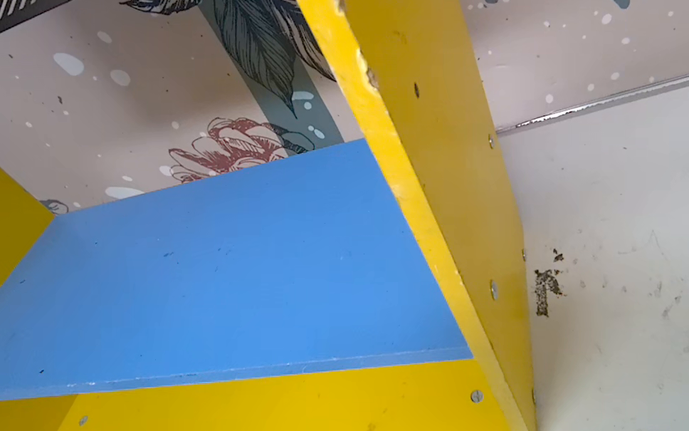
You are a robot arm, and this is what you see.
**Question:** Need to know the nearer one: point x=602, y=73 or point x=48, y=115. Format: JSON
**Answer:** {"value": "point x=602, y=73"}

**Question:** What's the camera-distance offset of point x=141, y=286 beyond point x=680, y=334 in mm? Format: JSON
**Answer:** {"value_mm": 96}

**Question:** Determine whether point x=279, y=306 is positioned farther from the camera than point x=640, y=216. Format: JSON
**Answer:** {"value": false}

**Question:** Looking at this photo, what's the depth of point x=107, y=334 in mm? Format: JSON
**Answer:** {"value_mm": 406}

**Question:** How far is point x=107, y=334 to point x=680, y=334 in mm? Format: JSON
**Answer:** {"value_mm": 441}

